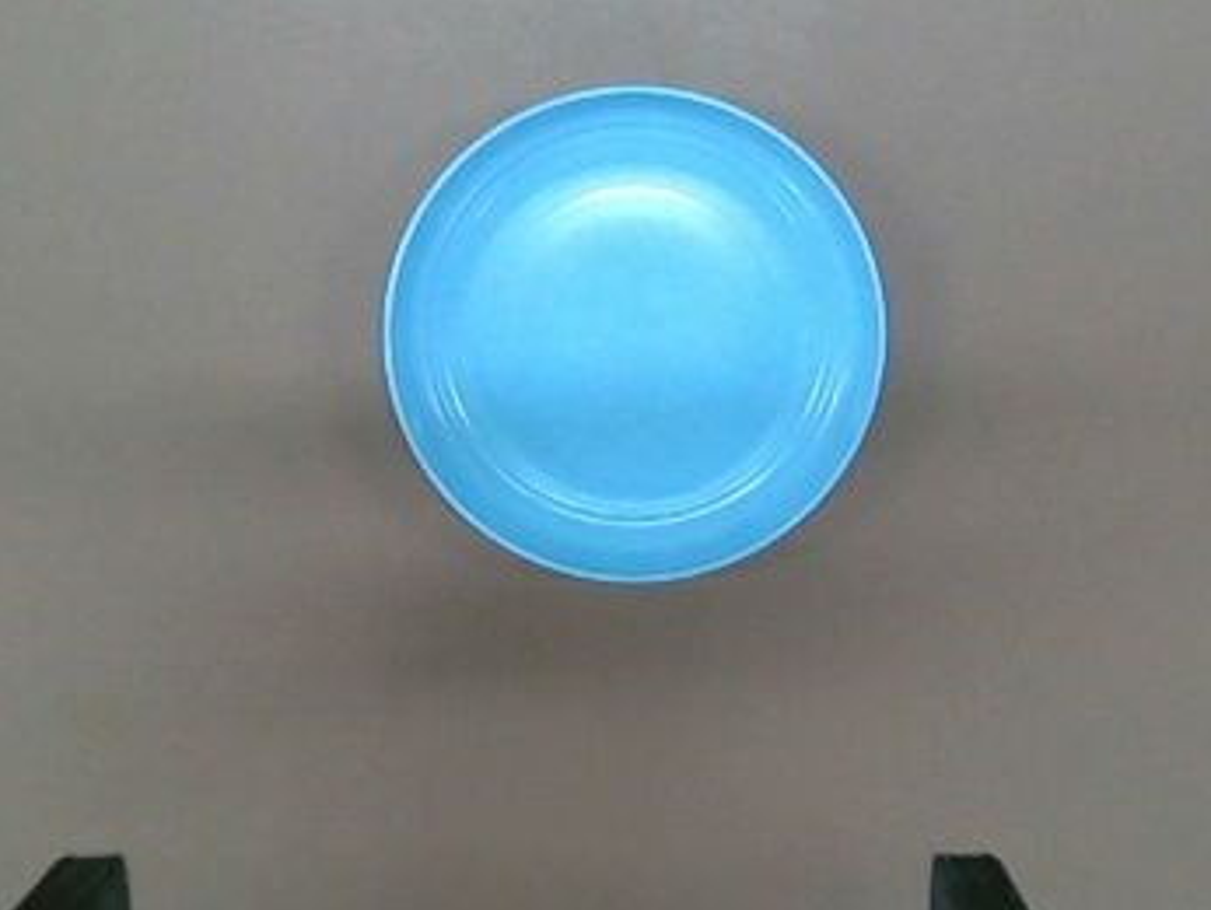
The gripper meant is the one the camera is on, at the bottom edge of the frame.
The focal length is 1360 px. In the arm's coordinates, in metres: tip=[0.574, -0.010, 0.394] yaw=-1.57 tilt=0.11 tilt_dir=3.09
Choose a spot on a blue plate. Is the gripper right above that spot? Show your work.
Blue plate: at (635, 323)
Going straight down, the gripper lands at: (600, 332)
Gap right in the picture ~ 0.015 m
Gap up in the picture ~ 0.003 m
Picture right, in the arm's axes = (cos(yaw), sin(yaw)) = (cos(-1.57), sin(-1.57)) = (0.001, -1.000)
Picture up, in the arm's axes = (-sin(yaw), cos(yaw)) = (1.000, 0.001)
Move = gap right * picture right + gap up * picture up = 0.015 * (0.001, -1.000) + 0.003 * (1.000, 0.001) = (0.003, -0.015) m
Target = tip + move = (0.574, -0.010) + (0.003, -0.015) = (0.577, -0.025) m
Length of the move = sqrt(0.003**2 + (-0.015)**2) = 0.015 m
Lined up (within 0.02 m)? 0.015 < 0.02, so yes
